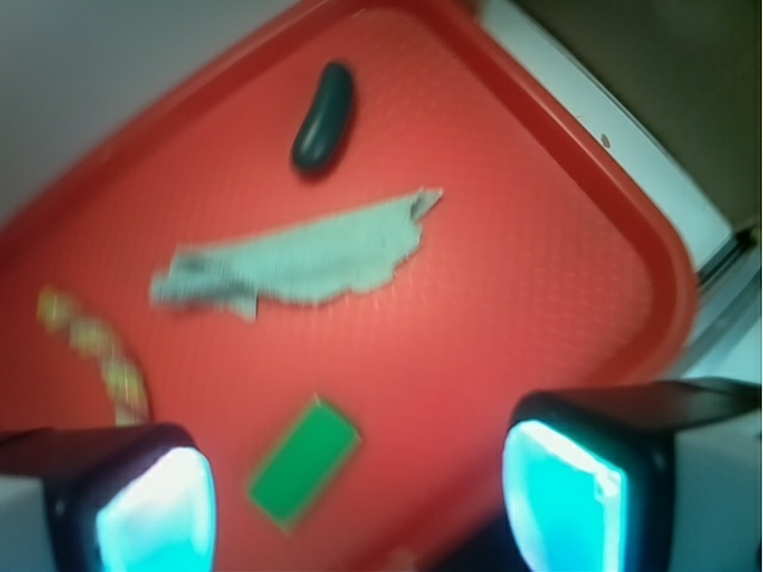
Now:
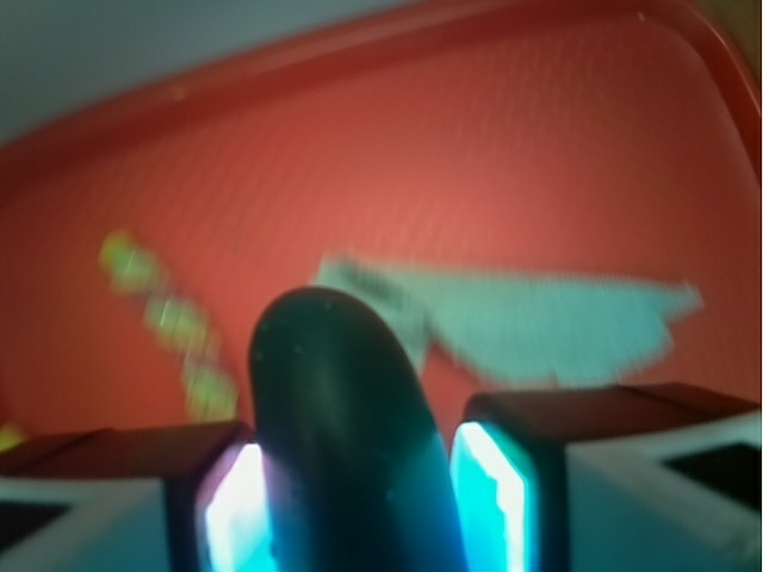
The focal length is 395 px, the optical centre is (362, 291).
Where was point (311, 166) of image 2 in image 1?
[164, 194]
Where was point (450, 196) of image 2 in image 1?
[258, 182]
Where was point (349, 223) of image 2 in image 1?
[196, 222]
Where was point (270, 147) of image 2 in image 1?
[135, 191]
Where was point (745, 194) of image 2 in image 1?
[485, 101]
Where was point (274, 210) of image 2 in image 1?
[147, 230]
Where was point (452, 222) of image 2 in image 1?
[264, 198]
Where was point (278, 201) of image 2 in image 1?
[148, 224]
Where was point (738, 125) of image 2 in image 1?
[465, 54]
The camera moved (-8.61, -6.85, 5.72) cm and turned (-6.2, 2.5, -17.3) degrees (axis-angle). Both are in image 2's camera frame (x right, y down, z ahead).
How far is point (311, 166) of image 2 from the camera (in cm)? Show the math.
In image 1: (164, 194)
Lens distortion: small
Without the rotation = (164, 194) rotated by (6.2, -2.5, 17.3) degrees = (181, 83)
Disparity in x = 181 - 311 = -130 px
Pixels from centre = 181 - 362 = -181 px
Depth = (focal length * move right - pixels from centre * move ahead) / disparity = (395 * (-8.61) - (-181) * 5.72) / (-130) = (-3400.95 - (-1035.32)) / (-130) = -2365.63 / (-130) = 18.2 cm
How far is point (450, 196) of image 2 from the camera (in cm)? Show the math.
In image 1: (258, 182)
Lens distortion: small
Without the rotation = (258, 182) rotated by (6.2, -2.5, 17.3) degrees = (281, 103)
Disparity in x = 281 - 450 = -169 px
Pixels from centre = 281 - 362 = -81 px
Depth = (focal length * move right - pixels from centre * move ahead) / disparity = (395 * (-8.61) - (-81) * 5.72) / (-169) = (-3400.95 - (-463.32)) / (-169) = -2937.63 / (-169) = 17.4 cm
